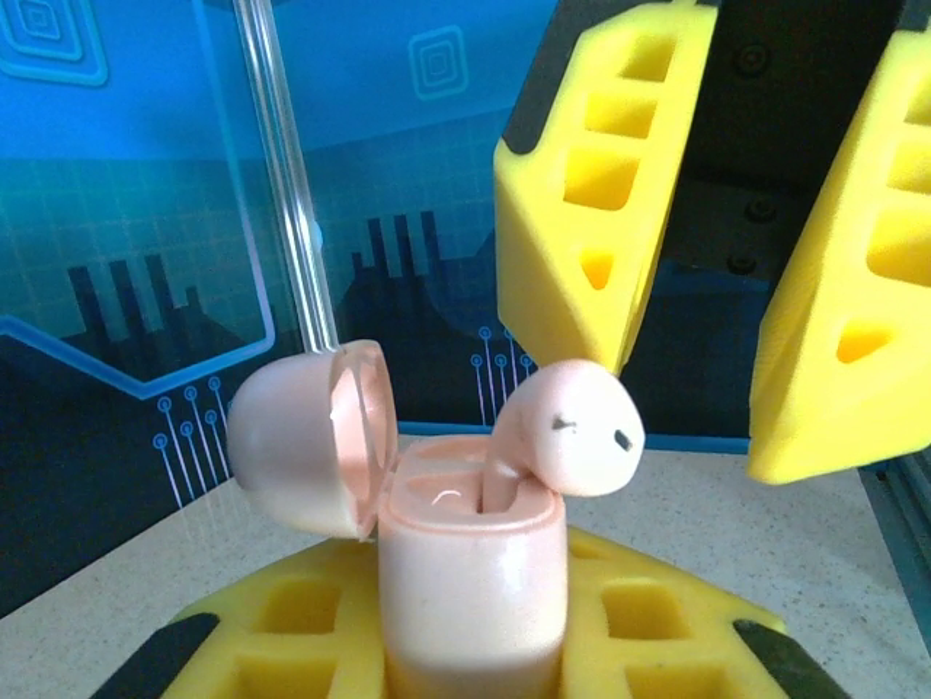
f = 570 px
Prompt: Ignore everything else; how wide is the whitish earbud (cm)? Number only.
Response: 1.8

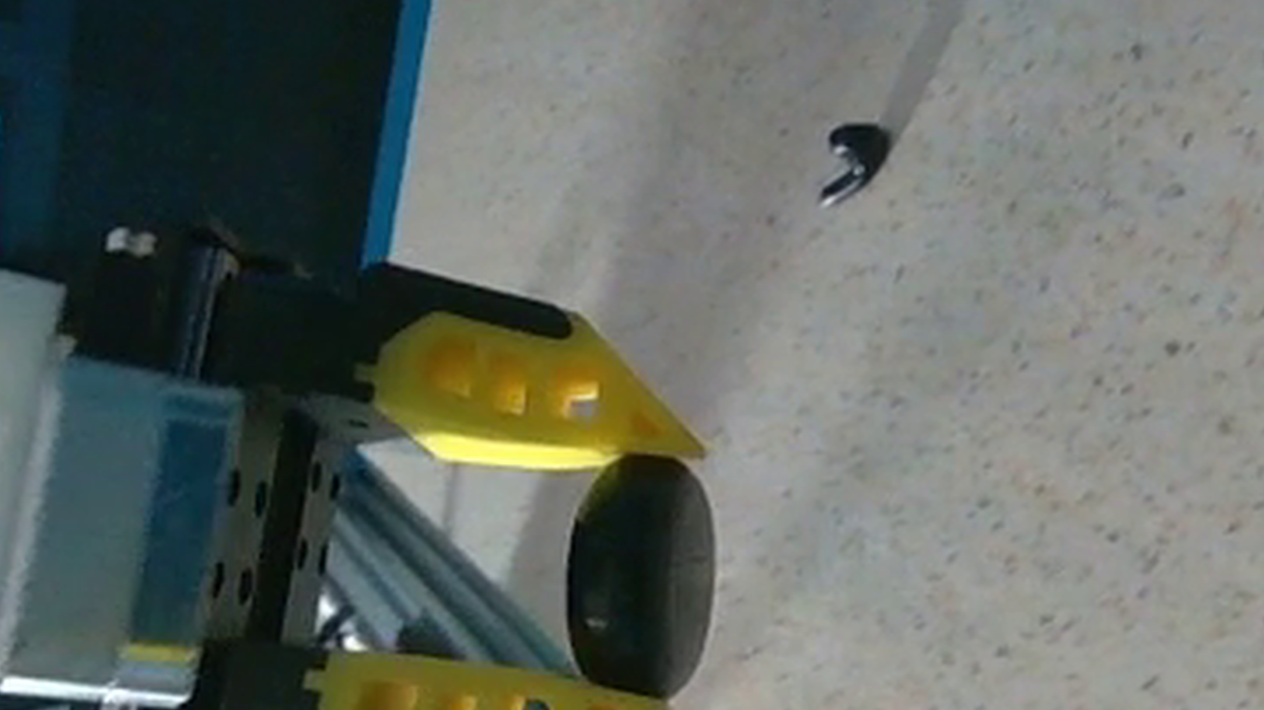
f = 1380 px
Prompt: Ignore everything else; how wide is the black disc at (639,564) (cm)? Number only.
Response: 2.7

